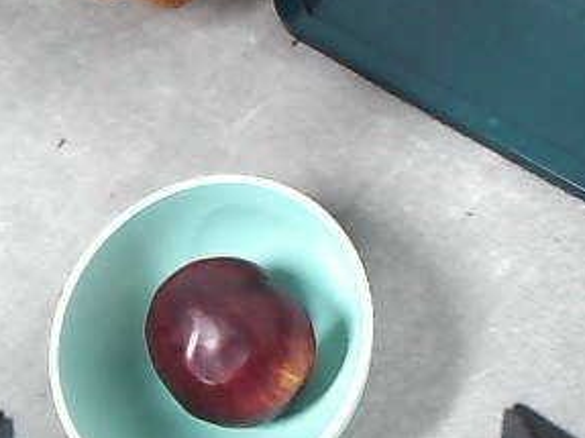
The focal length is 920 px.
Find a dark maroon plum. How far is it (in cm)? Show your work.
Location: (233, 347)
Endpoints: (167, 281), (288, 402)
Size in pixels = sqrt((288 - 167)^2 + (402 - 281)^2) = 171 px
Real size: about 6.2 cm
Depth = focal length * real size / size in pixels = 920 * 6.2 / 171 = 33.4 cm
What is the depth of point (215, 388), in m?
0.321
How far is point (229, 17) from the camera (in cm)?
44.3
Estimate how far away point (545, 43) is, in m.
0.384
